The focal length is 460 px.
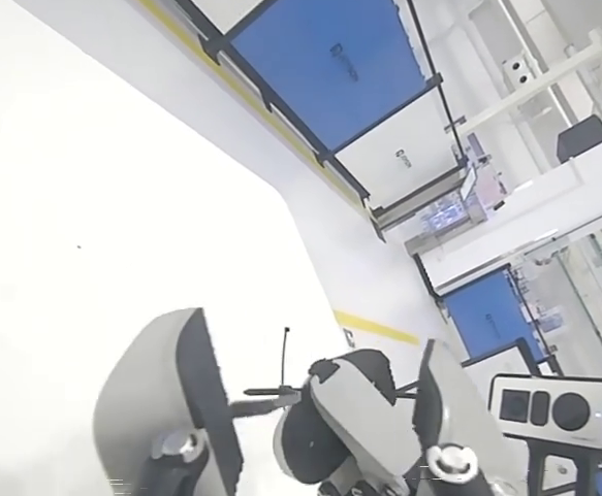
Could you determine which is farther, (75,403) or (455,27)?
(455,27)

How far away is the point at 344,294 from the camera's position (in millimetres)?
1967

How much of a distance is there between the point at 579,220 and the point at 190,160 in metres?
3.03

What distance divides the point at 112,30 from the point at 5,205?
1.28 metres

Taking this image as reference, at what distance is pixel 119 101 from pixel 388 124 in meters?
2.10

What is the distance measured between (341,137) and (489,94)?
2398mm

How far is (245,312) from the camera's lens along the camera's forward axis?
452 mm

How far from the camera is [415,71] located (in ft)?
7.12

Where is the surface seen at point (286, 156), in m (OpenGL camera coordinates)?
(-0.057, 0.378, -2.111)

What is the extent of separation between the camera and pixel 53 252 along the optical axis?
0.960ft

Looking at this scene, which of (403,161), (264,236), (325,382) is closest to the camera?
(325,382)

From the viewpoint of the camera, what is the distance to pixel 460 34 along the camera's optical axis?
4267 millimetres

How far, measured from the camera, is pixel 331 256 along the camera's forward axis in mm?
2059

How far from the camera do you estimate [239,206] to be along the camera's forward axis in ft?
1.79

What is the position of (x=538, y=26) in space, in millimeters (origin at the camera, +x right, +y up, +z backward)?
(2075, 1865, -4317)

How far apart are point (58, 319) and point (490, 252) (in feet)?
10.62

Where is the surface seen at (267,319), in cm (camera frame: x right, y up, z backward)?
(-3.4, -7.9, -47.9)

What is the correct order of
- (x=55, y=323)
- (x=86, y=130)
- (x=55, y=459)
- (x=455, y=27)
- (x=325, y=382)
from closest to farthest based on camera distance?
(x=325, y=382), (x=55, y=459), (x=55, y=323), (x=86, y=130), (x=455, y=27)

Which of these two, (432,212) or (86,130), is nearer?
(86,130)

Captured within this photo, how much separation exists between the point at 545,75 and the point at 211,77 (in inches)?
121.68

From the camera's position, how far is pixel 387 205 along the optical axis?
3.00 meters

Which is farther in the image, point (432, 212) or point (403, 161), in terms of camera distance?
point (432, 212)

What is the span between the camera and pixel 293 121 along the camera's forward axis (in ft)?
7.27
